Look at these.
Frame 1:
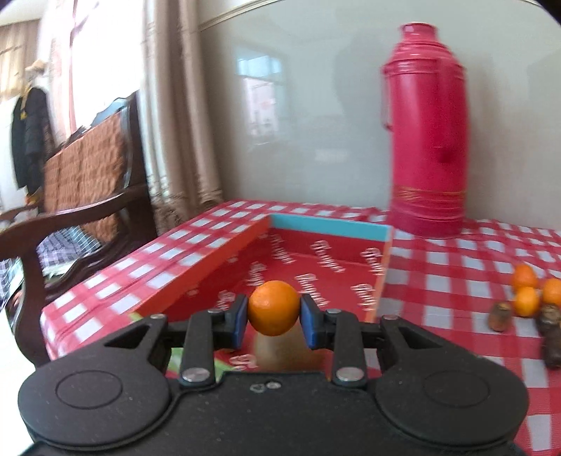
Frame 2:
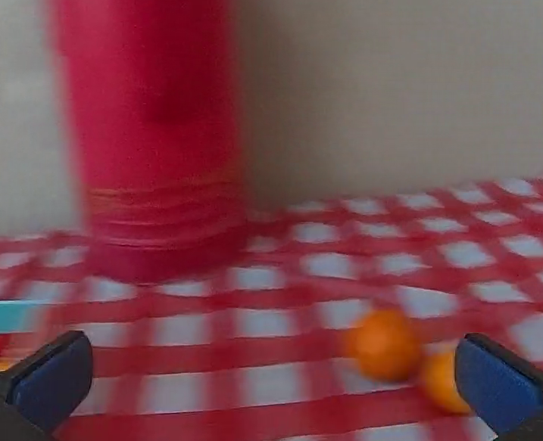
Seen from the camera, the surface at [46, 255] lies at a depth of 47.7 centimeters.
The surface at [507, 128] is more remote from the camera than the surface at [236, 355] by 22.6 centimeters.
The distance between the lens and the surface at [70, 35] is 37.0 centimeters.
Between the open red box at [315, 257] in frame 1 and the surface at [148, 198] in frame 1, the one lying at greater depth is the surface at [148, 198] in frame 1.
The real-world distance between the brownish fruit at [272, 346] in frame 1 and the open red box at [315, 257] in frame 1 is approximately 19.7 centimeters.
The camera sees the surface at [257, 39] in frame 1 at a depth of 51.5 centimeters.
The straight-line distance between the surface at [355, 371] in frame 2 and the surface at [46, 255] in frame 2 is 30.2 centimeters.
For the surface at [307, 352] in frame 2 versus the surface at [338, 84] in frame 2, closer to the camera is the surface at [307, 352] in frame 2.
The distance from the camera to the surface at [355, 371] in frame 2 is 31.5 centimeters.
